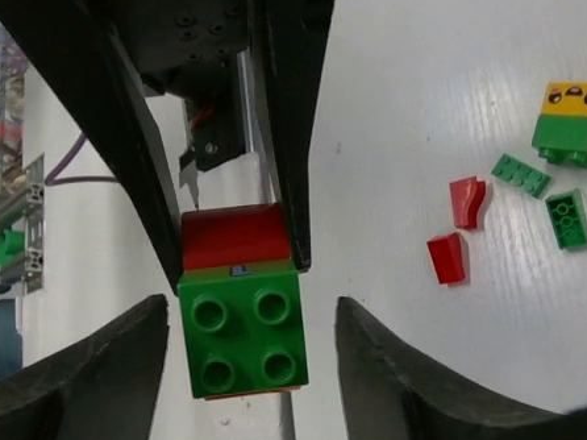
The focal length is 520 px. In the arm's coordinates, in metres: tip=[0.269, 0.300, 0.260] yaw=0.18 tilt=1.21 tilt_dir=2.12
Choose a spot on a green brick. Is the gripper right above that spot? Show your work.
Green brick: pixel (241, 311)
Where the gripper would land: (250, 307)
Error right in the image: about 0.009 m
Error up in the image: about -0.002 m
Image right, in the arm's axes = (cos(yaw), sin(yaw)) = (cos(0.18), sin(0.18)) = (0.984, 0.179)
Image up, in the arm's axes = (-sin(yaw), cos(yaw)) = (-0.179, 0.984)
Move = error right * image right + error up * image up = 0.009 * (0.984, 0.179) + (-0.002) * (-0.179, 0.984) = (0.009, 0.000) m
Target = tip + move = (0.269, 0.300) + (0.009, 0.000) = (0.278, 0.300) m
Length of the move = sqrt(0.009^2 + 0.000^2) = 0.009 m
Lined up (within 0.02 m)? 0.009 < 0.02, so yes
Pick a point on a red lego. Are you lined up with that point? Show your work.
Red lego: pixel (446, 247)
Where the gripper would land: (250, 307)
Error right in the image: about -0.045 m, after correcting for the viewing angle (in raw pixels, the point is right of the landing spot)
Error up in the image: about 0.054 m
Image right, in the arm's axes = (cos(yaw), sin(yaw)) = (cos(0.18), sin(0.18)) = (0.984, 0.179)
Image up, in the arm's axes = (-sin(yaw), cos(yaw)) = (-0.179, 0.984)
Move = error right * image right + error up * image up = -0.045 * (0.984, 0.179) + 0.054 * (-0.179, 0.984) = (-0.054, 0.045) m
Target = tip + move = (0.269, 0.300) + (-0.054, 0.045) = (0.215, 0.345) m
Length of the move = sqrt((-0.054)^2 + 0.045^2) = 0.070 m
Lined up (within 0.02 m)? 0.070 >= 0.02, so no
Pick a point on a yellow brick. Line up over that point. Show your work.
Yellow brick: pixel (566, 98)
Where the gripper would land: (250, 307)
Error right in the image: about 0.040 m
Error up in the image: about 0.127 m
Image right, in the arm's axes = (cos(yaw), sin(yaw)) = (cos(0.18), sin(0.18)) = (0.984, 0.179)
Image up, in the arm's axes = (-sin(yaw), cos(yaw)) = (-0.179, 0.984)
Move = error right * image right + error up * image up = 0.040 * (0.984, 0.179) + 0.127 * (-0.179, 0.984) = (0.017, 0.132) m
Target = tip + move = (0.269, 0.300) + (0.017, 0.132) = (0.286, 0.432) m
Length of the move = sqrt(0.017^2 + 0.132^2) = 0.133 m
Lined up to begin with (within 0.02 m)? 0.133 >= 0.02, so no
